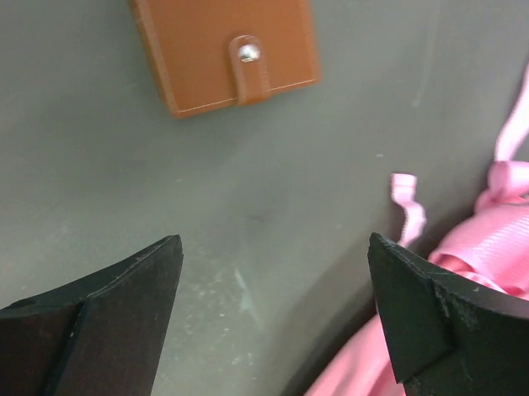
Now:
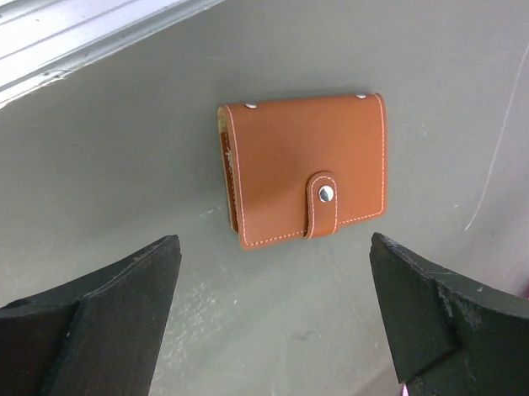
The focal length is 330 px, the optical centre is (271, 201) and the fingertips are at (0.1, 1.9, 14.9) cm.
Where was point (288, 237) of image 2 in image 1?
[220, 104]
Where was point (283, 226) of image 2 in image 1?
[212, 91]
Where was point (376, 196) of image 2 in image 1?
[306, 61]
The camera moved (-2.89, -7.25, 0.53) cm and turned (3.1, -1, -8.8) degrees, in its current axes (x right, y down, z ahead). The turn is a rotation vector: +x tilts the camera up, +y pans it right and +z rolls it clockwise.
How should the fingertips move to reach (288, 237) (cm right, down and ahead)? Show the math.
Match in image 1: (220, 104)
Lens distortion: small
Without the rotation = (220, 104) rotated by (-3.1, 1, 8.8) degrees = (240, 117)
Disparity in y = 117 − 237 = -120 px
Pixels from centre = 117 − 201 = -84 px
Depth = (focal length × move down − pixels from centre × move ahead) ÷ disparity = (330 × (-7.25) − (-84) × 0.53) ÷ (-120) = (-2392.5 − (-44.52)) ÷ (-120) = -2347.98 ÷ (-120) = 19.6 cm
Right of the camera = (x − centre x) × depth ÷ focal length = (288 − 271) × 19.6 ÷ 330 = 1.0 cm
Down from the camera = (y − centre y) × depth ÷ focal length = (237 − 201) × 19.6 ÷ 330 = 2.1 cm
Offset = (right, down, depth) − fingertips = (1.0, 2.1, 19.6) − (0.1, 1.9, 14.9) = (0.9, 0.2, 4.7) cm
Would the fingertips close on that exact spot? no
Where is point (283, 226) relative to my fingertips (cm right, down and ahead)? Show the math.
Match in image 1: (212, 91)
Lens distortion: small
Without the rotation = (212, 91) rotated by (-3.1, 1, 8.8) degrees = (235, 104)
Disparity in y = 104 − 226 = -122 px
Pixels from centre = 104 − 201 = -97 px
Depth = (focal length × move down − pixels from centre × move ahead) ÷ disparity = (330 × (-7.25) − (-97) × 0.53) ÷ (-122) = (-2392.5 − (-51.41)) ÷ (-122) = -2341.09 ÷ (-122) = 19.2 cm
Right of the camera = (x − centre x) × depth ÷ focal length = (283 − 271) × 19.2 ÷ 330 = 0.7 cm
Down from the camera = (y − centre y) × depth ÷ focal length = (226 − 201) × 19.2 ÷ 330 = 1.5 cm
Offset = (right, down, depth) − fingertips = (0.7, 1.5, 19.2) − (0.1, 1.9, 14.9) = (0.6, -0.4, 4.3) cm
Would the fingertips close on that exact spot? no
